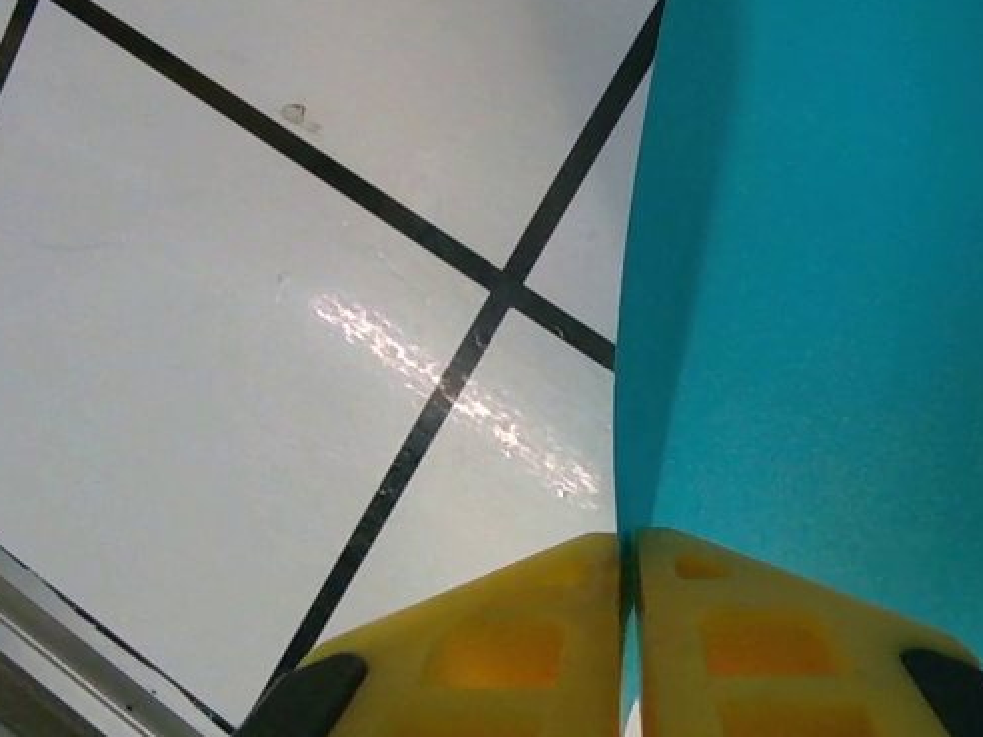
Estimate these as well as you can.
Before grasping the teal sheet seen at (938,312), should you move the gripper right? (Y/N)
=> Y.
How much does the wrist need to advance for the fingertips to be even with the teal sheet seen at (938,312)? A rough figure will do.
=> 3 centimeters.
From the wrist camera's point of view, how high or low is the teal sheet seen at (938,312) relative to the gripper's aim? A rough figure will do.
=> Up by 2 centimeters.
